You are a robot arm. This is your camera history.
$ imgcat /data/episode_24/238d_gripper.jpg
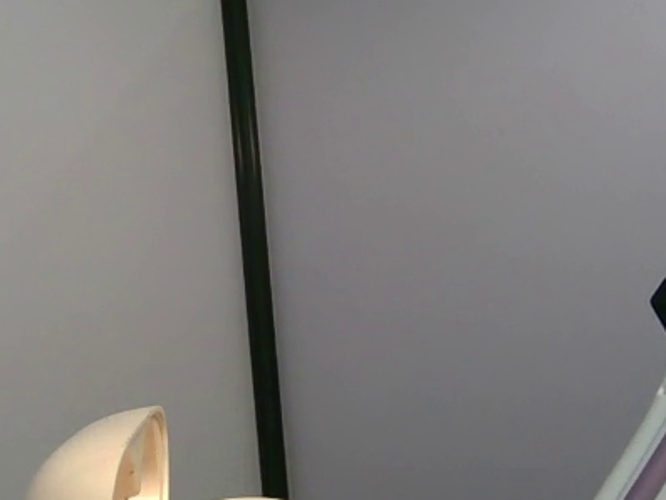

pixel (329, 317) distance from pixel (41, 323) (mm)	391
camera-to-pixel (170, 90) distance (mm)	960
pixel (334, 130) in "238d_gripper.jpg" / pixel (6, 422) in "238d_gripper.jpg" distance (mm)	551
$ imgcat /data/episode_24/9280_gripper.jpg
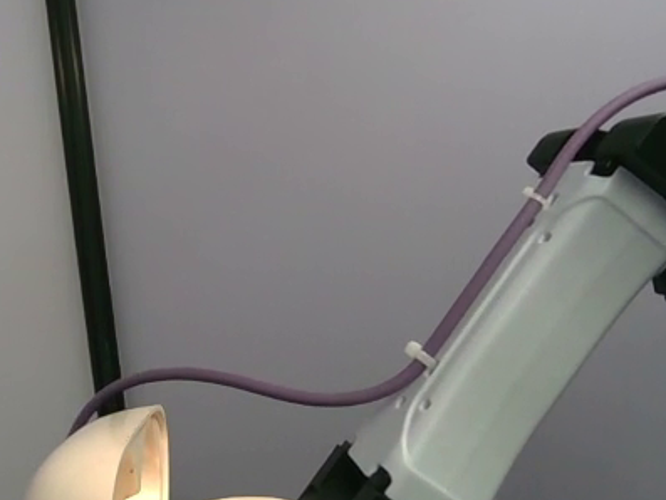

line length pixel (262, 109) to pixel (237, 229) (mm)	143
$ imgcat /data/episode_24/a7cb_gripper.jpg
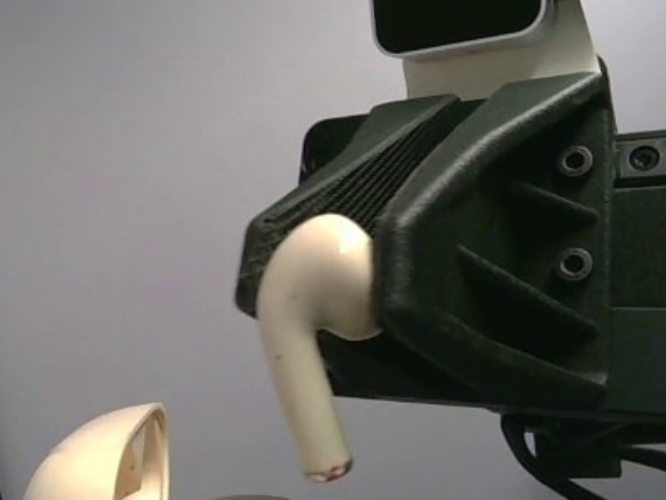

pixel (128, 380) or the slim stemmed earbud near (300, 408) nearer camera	slim stemmed earbud near (300, 408)
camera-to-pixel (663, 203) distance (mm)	158
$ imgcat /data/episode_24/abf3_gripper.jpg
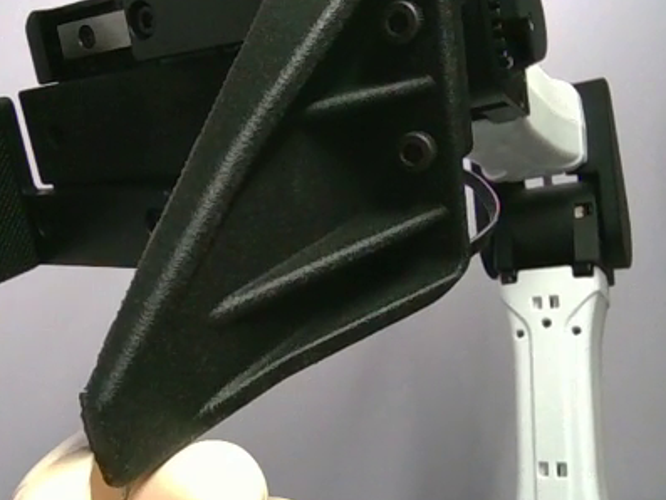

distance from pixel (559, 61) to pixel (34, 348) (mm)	602
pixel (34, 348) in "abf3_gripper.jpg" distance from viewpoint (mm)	760
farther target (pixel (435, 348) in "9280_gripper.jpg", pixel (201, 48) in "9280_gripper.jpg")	pixel (201, 48) in "9280_gripper.jpg"
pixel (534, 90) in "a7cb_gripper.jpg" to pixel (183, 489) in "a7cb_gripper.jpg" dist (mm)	735
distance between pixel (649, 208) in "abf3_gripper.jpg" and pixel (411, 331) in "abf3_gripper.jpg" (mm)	247
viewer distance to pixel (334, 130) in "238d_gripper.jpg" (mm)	991
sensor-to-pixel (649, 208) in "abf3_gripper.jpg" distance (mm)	715
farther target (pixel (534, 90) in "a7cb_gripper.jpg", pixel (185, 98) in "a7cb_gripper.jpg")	pixel (185, 98) in "a7cb_gripper.jpg"
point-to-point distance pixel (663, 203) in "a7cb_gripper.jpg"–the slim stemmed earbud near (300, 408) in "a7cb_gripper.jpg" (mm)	104
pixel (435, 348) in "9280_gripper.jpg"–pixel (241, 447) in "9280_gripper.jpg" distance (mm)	605
